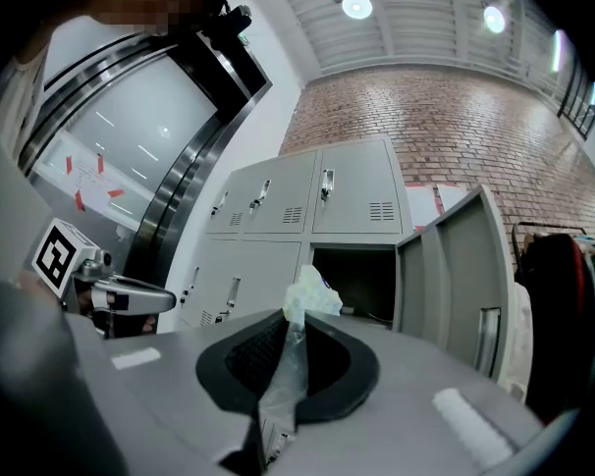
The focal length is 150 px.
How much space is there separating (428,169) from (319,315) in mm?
1215

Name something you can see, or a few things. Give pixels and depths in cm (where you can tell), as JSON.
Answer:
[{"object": "packet", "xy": [304, 300]}, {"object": "open locker", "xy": [352, 282], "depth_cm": 58.9}]

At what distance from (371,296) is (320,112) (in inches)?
77.51

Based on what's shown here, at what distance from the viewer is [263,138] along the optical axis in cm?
116.1

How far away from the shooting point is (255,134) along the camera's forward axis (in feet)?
3.498

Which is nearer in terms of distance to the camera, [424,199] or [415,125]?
[424,199]

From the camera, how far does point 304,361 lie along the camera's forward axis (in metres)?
0.084

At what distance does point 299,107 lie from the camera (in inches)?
66.64

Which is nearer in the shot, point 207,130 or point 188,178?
point 188,178

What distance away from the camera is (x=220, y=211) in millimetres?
716

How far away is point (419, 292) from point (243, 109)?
57.85 inches

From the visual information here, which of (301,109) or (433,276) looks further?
(301,109)

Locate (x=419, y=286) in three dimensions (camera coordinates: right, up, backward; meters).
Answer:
(0.246, -0.097, -0.241)

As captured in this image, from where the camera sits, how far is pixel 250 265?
1.656 feet

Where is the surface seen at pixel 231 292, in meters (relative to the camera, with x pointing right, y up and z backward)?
(-0.238, -0.198, -0.490)

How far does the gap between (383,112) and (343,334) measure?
186.5 cm

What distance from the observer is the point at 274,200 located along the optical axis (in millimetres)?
583

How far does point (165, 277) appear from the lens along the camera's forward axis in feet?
1.754
